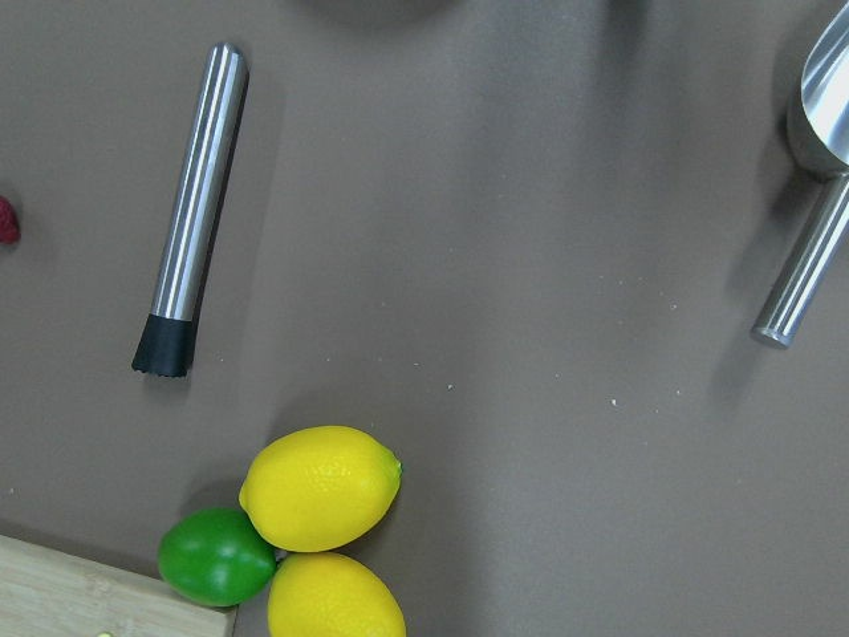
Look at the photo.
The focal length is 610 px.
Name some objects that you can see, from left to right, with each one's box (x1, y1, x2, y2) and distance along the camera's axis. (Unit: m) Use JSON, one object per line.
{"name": "wooden cutting board", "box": [0, 535, 235, 637], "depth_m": 0.383}
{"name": "red raspberry", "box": [0, 196, 21, 244], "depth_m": 0.396}
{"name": "metal muddler", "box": [131, 42, 248, 377], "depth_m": 0.369}
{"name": "green lime", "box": [158, 508, 276, 606], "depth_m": 0.339}
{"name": "yellow lemon", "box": [239, 425, 402, 552], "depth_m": 0.323}
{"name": "yellow lemon", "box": [268, 552, 406, 637], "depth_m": 0.326}
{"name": "metal ice scoop", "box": [752, 4, 849, 349], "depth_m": 0.318}

